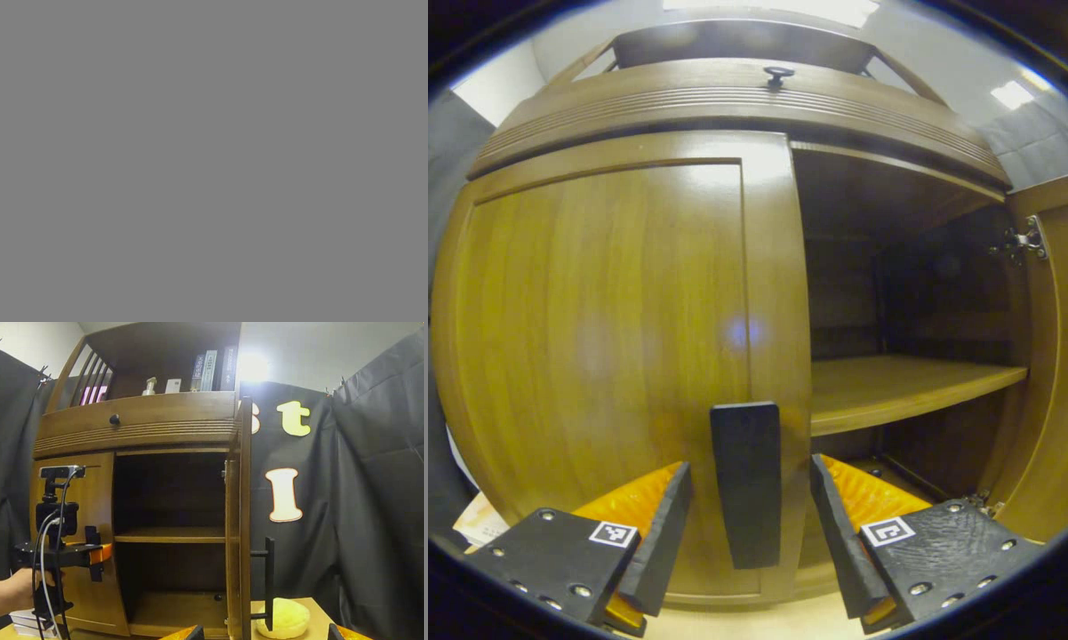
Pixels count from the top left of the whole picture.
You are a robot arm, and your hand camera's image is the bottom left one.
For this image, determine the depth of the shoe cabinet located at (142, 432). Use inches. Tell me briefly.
About 23.0 in from the camera.

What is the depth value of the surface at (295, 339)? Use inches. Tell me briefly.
Its depth is about 66.8 in.

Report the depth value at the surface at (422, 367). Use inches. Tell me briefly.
Depth: 23.2 in.

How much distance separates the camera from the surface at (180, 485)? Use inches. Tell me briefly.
The surface at (180, 485) sits about 36.3 in away.

